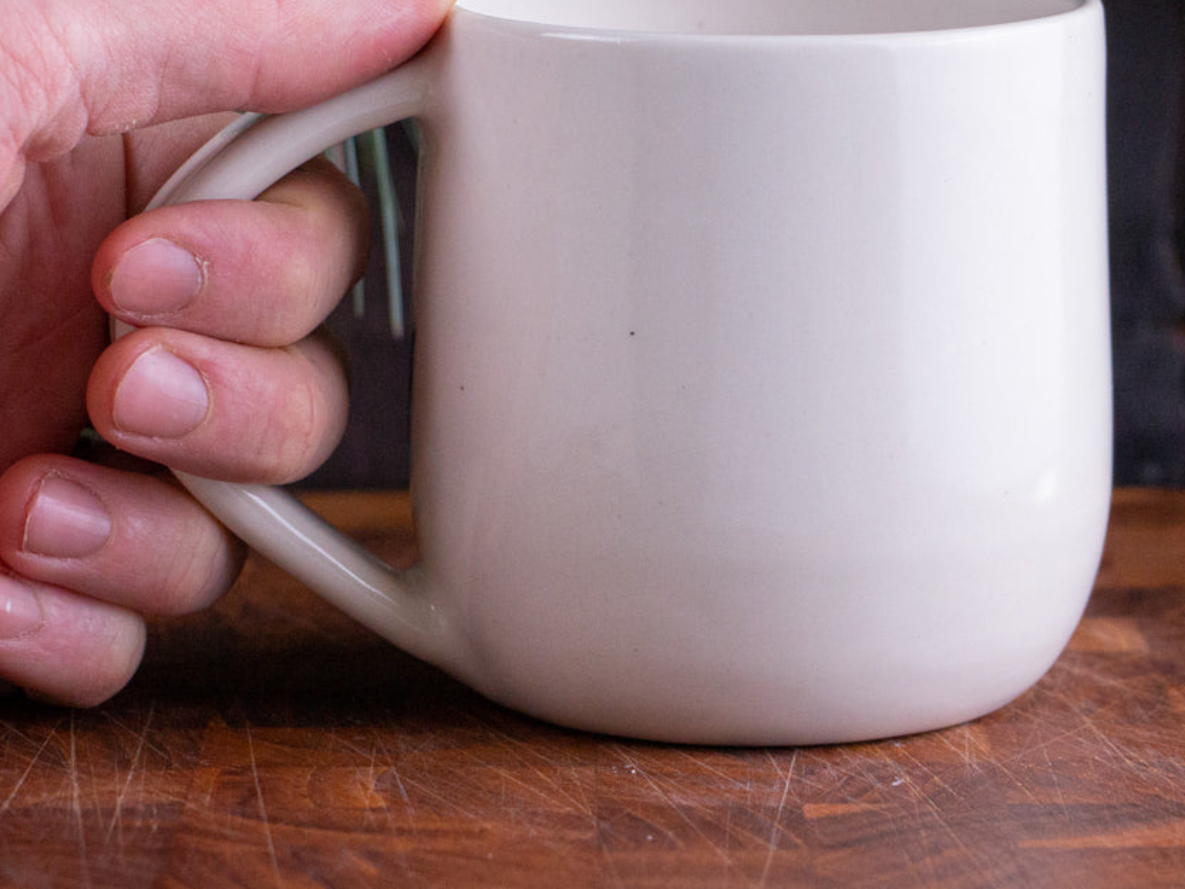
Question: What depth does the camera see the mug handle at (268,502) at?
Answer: Roughly 13.7 inches from the viewpoint.

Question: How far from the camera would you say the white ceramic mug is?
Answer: I'd say 12.7 inches.

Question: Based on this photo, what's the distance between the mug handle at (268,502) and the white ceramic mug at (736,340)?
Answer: Just about 2.7 inches.

